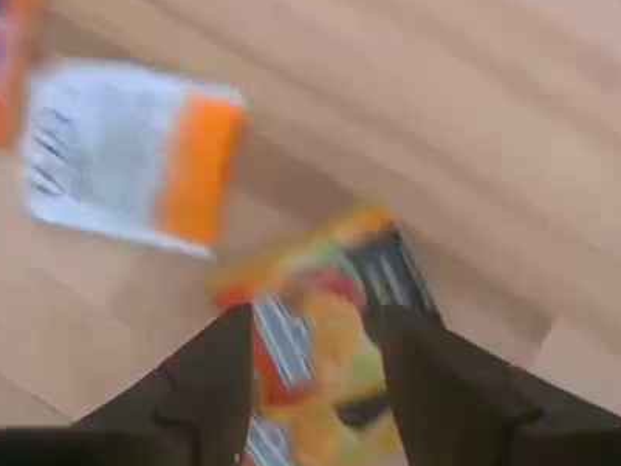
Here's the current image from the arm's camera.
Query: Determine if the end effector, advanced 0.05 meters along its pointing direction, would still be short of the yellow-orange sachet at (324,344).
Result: yes
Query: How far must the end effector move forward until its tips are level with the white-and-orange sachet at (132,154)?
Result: The forward offset of the white-and-orange sachet at (132,154) from the gripper's fingertips along the approach axis is 0.093 meters.
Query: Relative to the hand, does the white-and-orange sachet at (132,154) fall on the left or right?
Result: The side of the gripper that the white-and-orange sachet at (132,154) is on is the left.
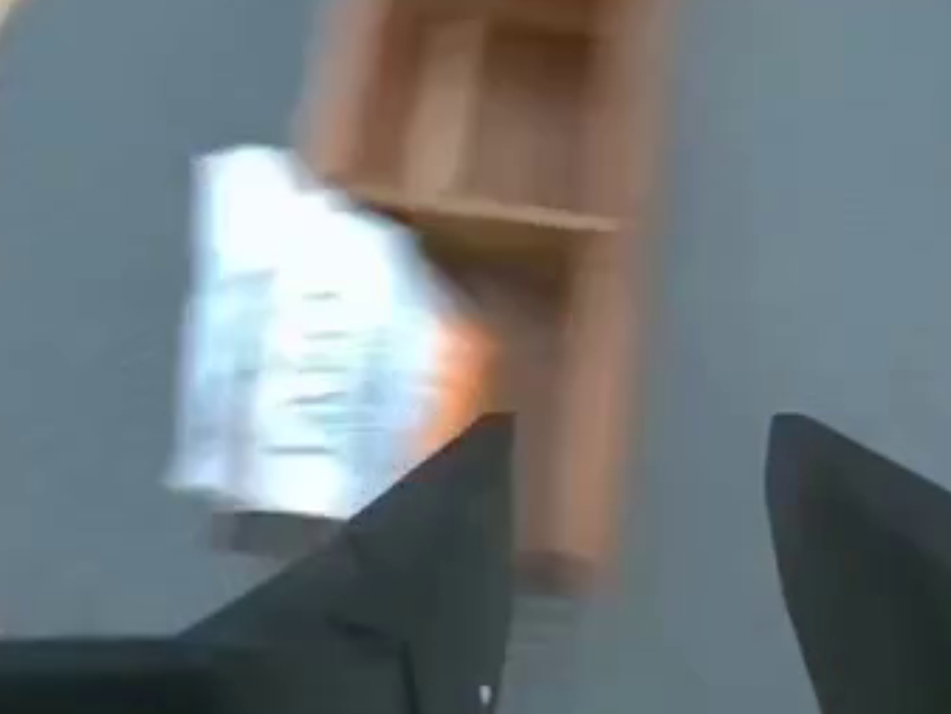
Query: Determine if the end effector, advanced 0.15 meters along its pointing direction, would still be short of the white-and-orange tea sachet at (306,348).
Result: no
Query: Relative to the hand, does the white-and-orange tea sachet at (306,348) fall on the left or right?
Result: The side of the gripper that the white-and-orange tea sachet at (306,348) is on is the left.
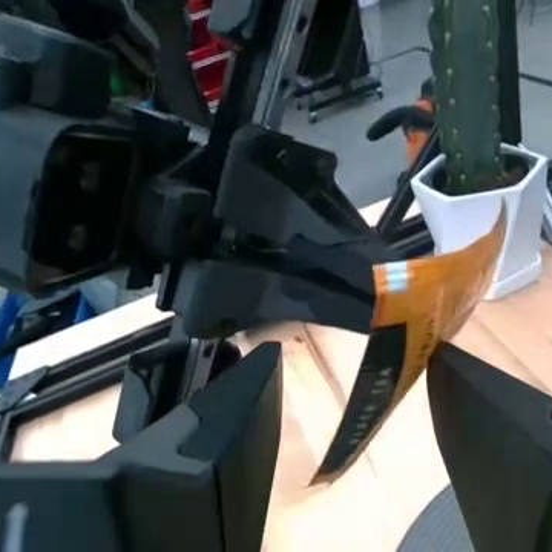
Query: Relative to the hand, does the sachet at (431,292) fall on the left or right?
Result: The side of the gripper that the sachet at (431,292) is on is the right.
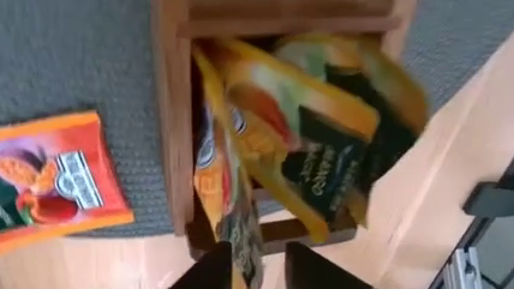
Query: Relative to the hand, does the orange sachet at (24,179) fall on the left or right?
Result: The side of the gripper that the orange sachet at (24,179) is on is the left.
